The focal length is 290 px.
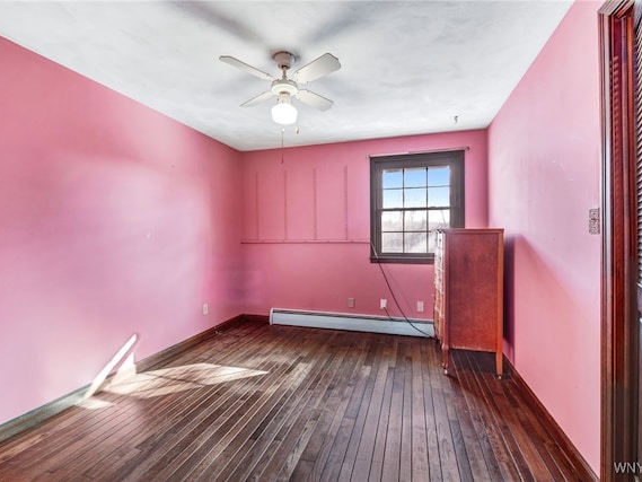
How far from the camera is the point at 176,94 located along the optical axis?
2.54 meters

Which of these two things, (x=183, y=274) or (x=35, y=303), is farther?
(x=183, y=274)

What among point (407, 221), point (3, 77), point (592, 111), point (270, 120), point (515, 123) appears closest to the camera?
point (592, 111)

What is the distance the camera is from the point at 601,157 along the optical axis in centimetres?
127

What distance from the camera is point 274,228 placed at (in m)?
4.23

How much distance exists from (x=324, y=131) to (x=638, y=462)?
3423mm

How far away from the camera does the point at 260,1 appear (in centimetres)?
151

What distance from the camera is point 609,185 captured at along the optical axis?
48.2 inches

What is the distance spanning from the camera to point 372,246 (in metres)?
3.81

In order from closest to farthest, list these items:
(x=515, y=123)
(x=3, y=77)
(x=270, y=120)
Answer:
(x=3, y=77), (x=515, y=123), (x=270, y=120)

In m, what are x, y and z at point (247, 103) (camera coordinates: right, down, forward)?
(-0.55, -1.03, 2.19)

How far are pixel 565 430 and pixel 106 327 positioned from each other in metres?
3.25

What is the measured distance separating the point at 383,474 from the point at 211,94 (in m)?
2.97

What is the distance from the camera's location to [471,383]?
2417 mm

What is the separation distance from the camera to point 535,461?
5.11 feet

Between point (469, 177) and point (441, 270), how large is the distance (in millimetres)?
1408

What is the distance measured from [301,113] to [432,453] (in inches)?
116

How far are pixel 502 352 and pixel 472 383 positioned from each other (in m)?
0.45

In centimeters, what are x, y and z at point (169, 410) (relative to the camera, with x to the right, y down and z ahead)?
(-108, 121, 208)

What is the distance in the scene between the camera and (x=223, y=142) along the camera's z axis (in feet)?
12.8

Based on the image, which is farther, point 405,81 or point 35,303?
point 405,81

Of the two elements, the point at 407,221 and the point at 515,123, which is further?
the point at 407,221

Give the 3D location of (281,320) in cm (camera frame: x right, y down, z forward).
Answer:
(-56, 111, 411)
